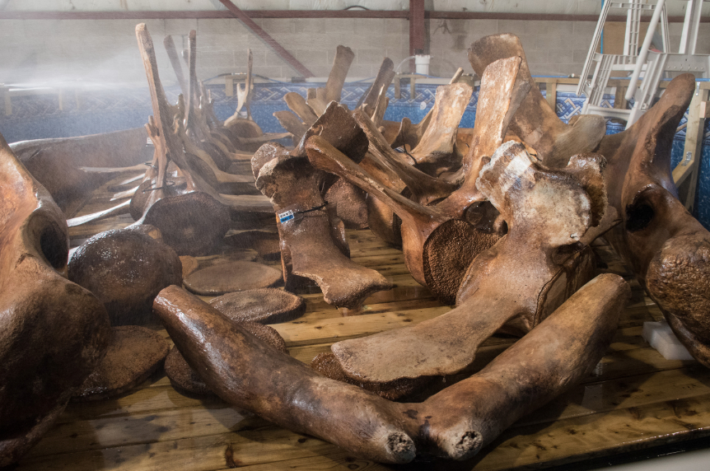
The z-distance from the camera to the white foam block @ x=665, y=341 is 1.8 m.
